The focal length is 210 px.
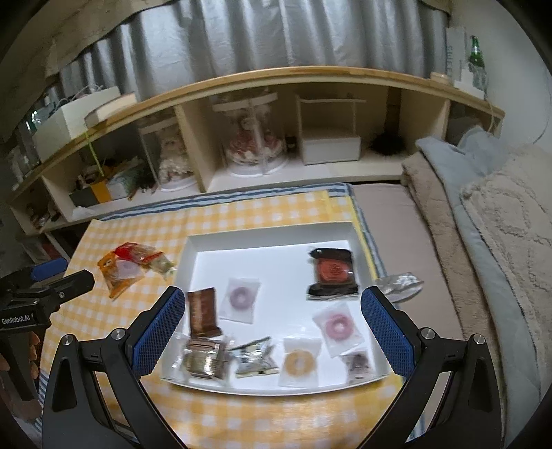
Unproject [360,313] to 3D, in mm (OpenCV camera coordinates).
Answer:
(139, 138, 293)

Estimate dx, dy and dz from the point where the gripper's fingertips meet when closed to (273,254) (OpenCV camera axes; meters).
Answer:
(0.001, 0.018, 0.259)

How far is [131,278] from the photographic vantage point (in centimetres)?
35.9

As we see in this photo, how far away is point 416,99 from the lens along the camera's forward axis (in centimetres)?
47.3

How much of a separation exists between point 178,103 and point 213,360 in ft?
1.610

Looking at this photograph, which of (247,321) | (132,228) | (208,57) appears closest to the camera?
(247,321)

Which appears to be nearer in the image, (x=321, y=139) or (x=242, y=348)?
(x=242, y=348)

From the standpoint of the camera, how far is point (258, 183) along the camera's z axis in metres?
0.541

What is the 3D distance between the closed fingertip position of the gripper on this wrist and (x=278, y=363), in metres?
0.206

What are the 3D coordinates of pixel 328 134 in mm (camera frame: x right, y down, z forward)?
(161, -259, 553)

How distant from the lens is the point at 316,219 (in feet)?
1.397

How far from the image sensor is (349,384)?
0.715 ft

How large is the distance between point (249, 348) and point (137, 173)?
70.8 centimetres

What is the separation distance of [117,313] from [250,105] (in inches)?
21.55

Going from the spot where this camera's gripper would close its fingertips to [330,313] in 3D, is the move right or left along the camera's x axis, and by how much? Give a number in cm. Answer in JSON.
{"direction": "right", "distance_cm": 9.0}

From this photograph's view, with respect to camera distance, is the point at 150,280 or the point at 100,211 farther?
the point at 100,211

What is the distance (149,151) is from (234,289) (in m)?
0.469

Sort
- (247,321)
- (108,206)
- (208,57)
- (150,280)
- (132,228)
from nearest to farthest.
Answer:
(247,321) < (150,280) < (132,228) < (208,57) < (108,206)

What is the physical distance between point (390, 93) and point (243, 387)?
2.922 ft

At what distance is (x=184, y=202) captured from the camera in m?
0.516

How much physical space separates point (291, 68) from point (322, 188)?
0.281 metres

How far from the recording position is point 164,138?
519mm

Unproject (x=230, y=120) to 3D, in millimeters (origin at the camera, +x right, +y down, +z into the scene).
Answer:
(-120, -301, 549)

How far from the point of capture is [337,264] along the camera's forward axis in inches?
12.87

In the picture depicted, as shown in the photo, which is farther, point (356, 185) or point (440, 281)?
point (356, 185)

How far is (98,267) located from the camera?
0.396 metres

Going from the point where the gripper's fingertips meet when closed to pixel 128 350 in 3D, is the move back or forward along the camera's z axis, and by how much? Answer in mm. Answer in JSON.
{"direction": "back", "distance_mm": 75}
